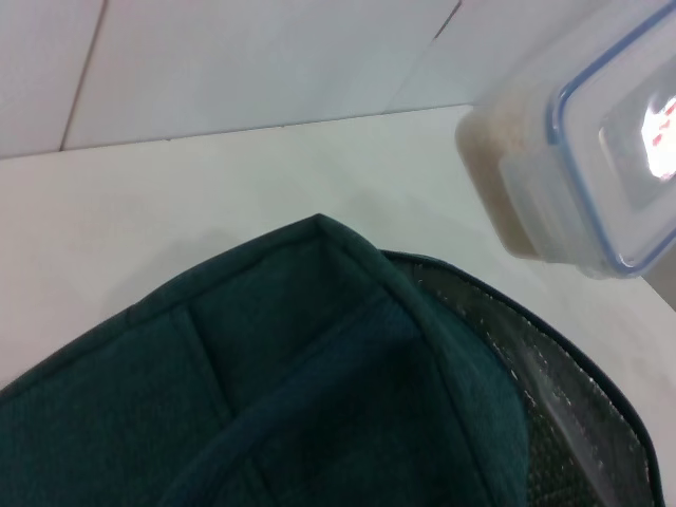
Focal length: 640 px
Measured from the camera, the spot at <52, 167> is 0.450 m away.
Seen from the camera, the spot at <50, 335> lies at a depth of 0.373 m.
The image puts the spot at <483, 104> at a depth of 0.916 m.
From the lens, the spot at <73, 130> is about 0.454 m away.
